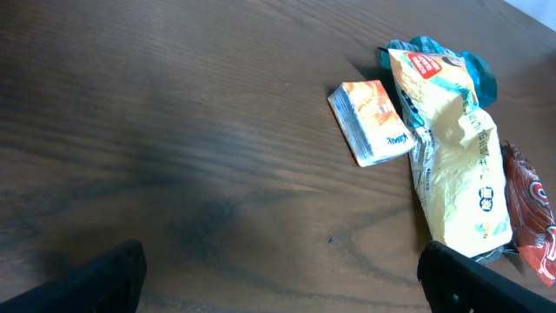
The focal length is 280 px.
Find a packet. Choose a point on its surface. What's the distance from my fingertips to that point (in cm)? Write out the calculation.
Where the fingertips would meet: pixel (277, 256), depth ≈ 9.5 cm
Packet: pixel (379, 138), depth ≈ 23.4 cm
Forward = object depth − fingertip depth = 23.4 − 9.5 = 13.9 cm
Right of the fingertips ≈ 8.3 cm
Down from the fingertips ≈ -4.9 cm
Straight-line distance = √(forward² + right² + down²) = √(13.9² + 8.3² + (-4.9)²) = 16.9 cm
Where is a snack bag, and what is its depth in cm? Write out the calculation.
Pixel: (456, 156)
Edge pixels: (435, 54), (474, 254)
Span in the image = √((474 − 435)² + (254 − 54)²) = 204 px
Physical span ≈ 17.4 cm
Depth = focal length × physical span / span in the image = 280 × 17.4 / 204 = 23.9 cm
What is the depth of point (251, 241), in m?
0.180
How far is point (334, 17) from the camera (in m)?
0.321
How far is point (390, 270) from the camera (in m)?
0.218
